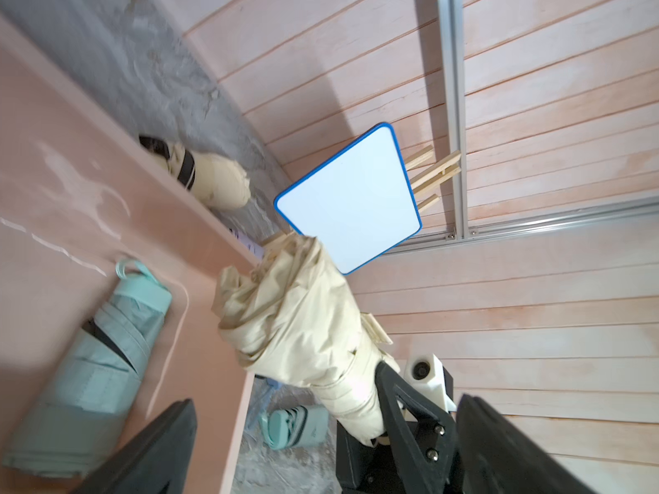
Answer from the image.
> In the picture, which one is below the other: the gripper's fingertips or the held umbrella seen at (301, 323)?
The gripper's fingertips.
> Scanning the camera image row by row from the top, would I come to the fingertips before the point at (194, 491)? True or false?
True.
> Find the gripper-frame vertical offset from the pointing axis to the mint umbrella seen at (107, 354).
0.093 metres down.
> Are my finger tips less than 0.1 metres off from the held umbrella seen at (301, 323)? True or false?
True.
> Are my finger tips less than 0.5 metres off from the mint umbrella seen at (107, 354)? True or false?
True.
